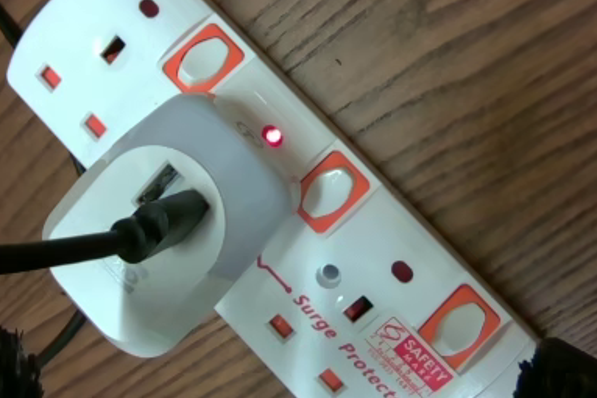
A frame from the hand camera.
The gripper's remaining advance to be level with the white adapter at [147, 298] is 1.1 in.
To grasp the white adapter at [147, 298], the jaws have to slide left.
